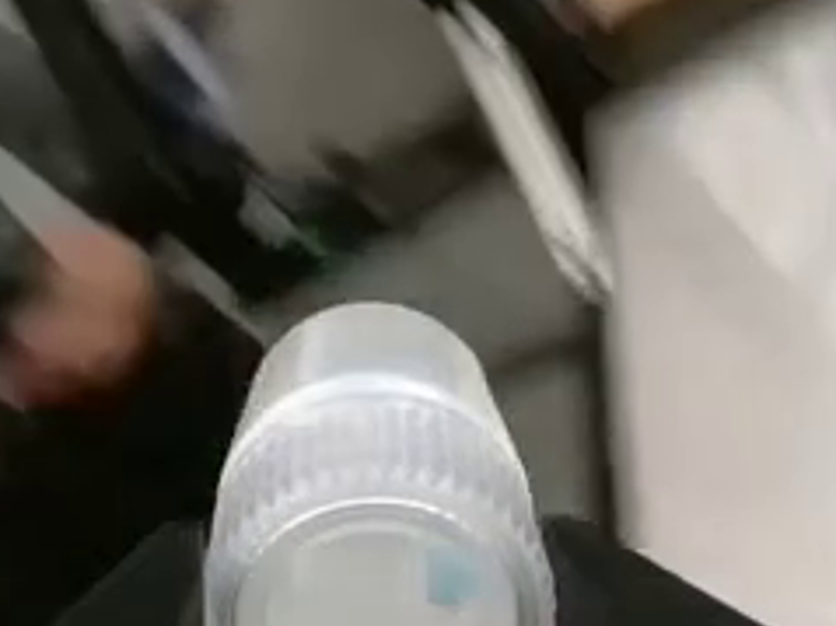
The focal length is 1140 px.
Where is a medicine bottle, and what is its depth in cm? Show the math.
Position in the image: (376, 543)
Edges: (211, 536), (543, 536)
Span in the image = 543 − 211 = 332 px
True span ≈ 3.0 cm
Distance = focal length × true span ÷ span in the image = 1140 × 3.0 ÷ 332 = 10.3 cm
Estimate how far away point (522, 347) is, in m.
0.66
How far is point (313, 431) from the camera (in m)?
0.11
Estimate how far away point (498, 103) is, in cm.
65.5
